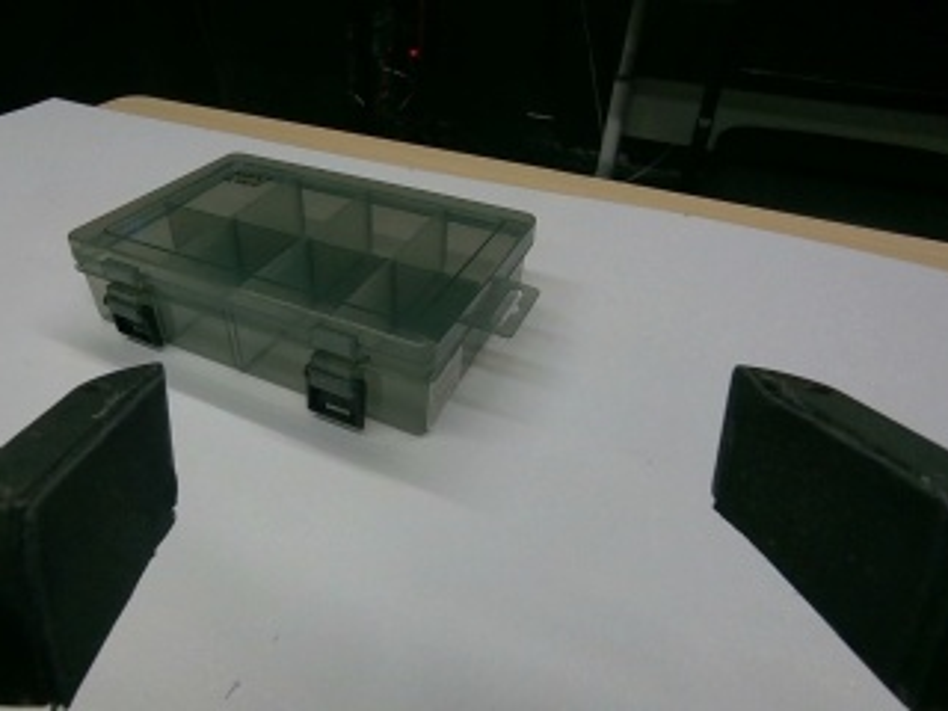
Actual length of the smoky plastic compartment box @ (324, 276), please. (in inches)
8.4 inches

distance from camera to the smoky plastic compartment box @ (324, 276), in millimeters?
334 millimeters

